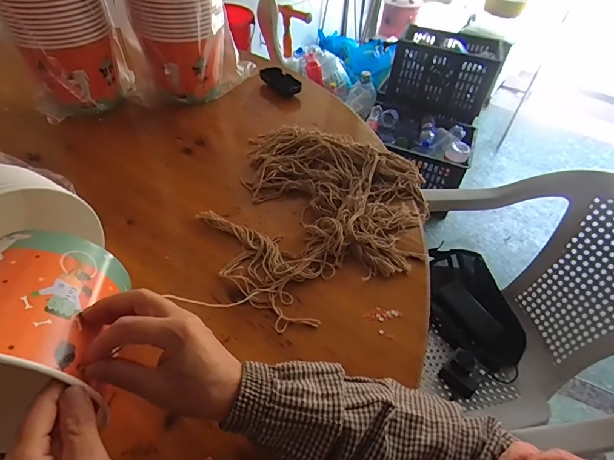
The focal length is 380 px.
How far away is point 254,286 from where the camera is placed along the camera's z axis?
47.1 cm

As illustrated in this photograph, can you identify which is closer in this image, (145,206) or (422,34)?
(145,206)

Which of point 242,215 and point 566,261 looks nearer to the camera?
point 242,215

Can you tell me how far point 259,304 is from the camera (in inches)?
17.93

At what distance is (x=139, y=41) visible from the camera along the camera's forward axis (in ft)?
2.231

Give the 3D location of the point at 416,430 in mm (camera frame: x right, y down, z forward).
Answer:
(90, 165, 309)

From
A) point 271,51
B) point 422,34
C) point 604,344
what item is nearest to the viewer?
point 604,344

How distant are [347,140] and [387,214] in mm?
172

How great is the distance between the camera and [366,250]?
50.9cm

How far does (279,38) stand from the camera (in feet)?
5.010

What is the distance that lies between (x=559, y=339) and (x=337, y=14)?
2.433m

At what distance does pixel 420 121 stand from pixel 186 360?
1689mm

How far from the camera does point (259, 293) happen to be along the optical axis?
46.1cm

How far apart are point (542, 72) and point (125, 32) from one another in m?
2.245

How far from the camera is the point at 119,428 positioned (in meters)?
0.351

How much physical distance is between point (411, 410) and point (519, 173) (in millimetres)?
2066

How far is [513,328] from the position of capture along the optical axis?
34.62 inches

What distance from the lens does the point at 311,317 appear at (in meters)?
0.449

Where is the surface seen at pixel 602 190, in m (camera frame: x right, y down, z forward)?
(0.570, -0.075, 0.727)

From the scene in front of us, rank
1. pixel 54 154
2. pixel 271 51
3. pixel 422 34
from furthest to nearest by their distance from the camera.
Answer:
pixel 422 34, pixel 271 51, pixel 54 154

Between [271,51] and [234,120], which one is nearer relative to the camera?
[234,120]

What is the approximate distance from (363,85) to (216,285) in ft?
5.243

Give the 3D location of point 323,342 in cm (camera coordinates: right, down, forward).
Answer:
(1.9, 12.8, 42.8)
